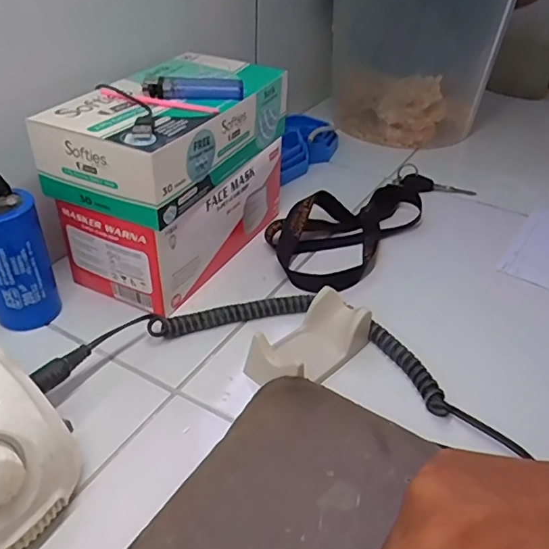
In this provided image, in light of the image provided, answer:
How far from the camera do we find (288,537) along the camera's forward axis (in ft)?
0.969

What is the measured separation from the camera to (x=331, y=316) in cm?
41.9

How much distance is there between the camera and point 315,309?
0.423 m

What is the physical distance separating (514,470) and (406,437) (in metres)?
0.100

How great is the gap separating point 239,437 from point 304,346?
0.319ft

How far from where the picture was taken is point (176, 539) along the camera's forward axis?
292mm

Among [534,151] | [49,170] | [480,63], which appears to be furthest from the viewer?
[534,151]

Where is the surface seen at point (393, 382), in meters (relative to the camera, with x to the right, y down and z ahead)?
(0.087, 0.079, 0.394)

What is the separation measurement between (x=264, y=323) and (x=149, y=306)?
95mm

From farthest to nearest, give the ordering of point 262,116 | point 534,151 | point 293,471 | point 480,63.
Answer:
point 534,151, point 480,63, point 262,116, point 293,471

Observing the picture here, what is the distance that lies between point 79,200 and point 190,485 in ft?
0.729

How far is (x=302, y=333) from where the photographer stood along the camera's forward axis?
1.378 ft

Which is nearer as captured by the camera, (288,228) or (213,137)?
(213,137)

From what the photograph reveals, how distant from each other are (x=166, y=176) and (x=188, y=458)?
18.8 cm

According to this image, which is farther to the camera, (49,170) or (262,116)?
(262,116)

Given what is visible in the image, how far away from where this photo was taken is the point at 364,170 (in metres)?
0.758

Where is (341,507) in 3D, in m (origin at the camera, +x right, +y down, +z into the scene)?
(0.038, 0.134, 0.309)

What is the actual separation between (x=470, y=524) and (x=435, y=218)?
409 mm

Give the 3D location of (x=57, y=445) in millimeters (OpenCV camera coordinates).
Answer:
(-120, 94, 296)

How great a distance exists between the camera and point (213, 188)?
0.438 metres

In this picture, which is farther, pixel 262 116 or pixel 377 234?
pixel 377 234

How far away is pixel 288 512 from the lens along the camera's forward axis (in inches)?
12.06

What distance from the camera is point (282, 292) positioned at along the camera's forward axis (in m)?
0.486
